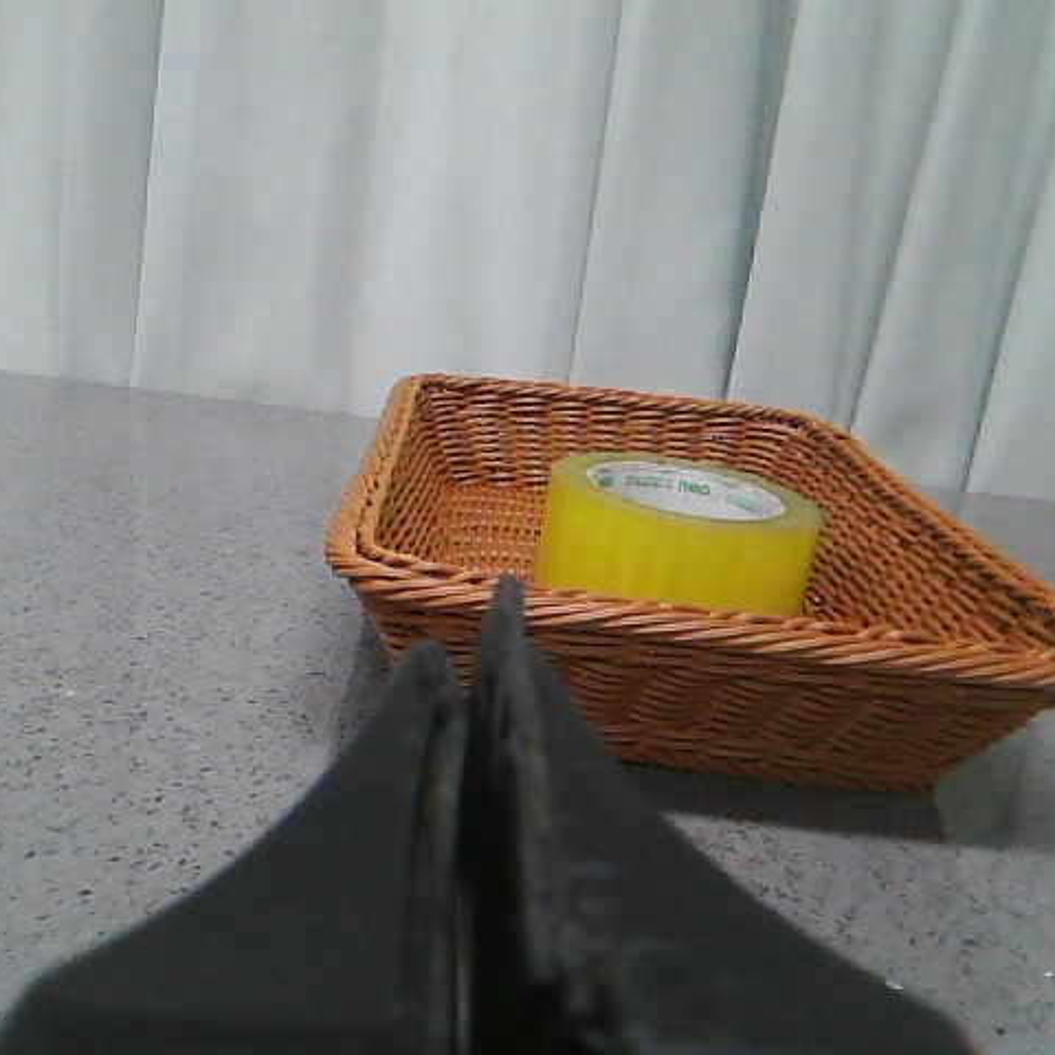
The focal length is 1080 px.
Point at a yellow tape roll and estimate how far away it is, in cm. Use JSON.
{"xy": [640, 526], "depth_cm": 39.8}
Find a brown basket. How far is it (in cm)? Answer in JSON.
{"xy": [928, 647], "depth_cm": 30.1}
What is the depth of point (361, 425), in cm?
76.9
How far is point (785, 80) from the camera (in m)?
0.719
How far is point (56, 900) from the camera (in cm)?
25.7
